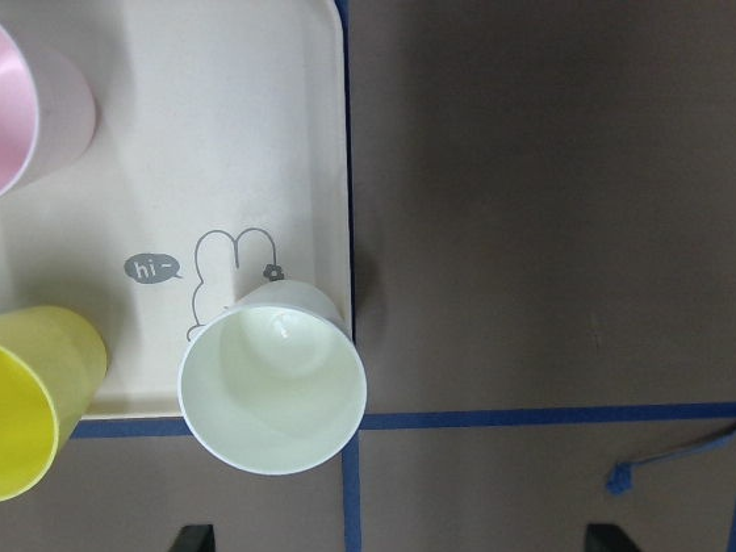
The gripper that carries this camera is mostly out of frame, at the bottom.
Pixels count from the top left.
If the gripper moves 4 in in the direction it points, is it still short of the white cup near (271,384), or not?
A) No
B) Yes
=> B)
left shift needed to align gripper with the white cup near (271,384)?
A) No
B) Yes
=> B)
